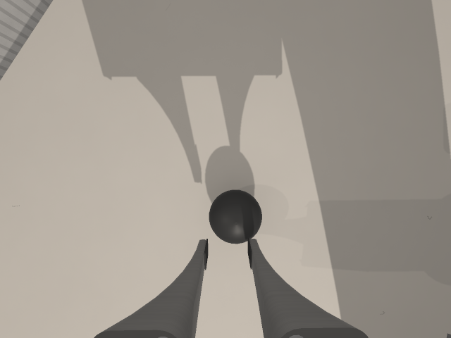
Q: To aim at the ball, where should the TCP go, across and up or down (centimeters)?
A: 0.5 centimeters to the right; 1.9 centimeters up
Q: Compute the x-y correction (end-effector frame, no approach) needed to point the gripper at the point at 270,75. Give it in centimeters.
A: 3.2 centimeters to the right; 11.1 centimeters up
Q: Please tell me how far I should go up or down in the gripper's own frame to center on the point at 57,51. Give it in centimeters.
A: 12.9 centimeters up
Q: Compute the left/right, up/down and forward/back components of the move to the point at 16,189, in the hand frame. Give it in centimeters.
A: 16.4 centimeters to the left; 2.5 centimeters up; 4.1 centimeters forward
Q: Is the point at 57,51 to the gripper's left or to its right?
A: Left
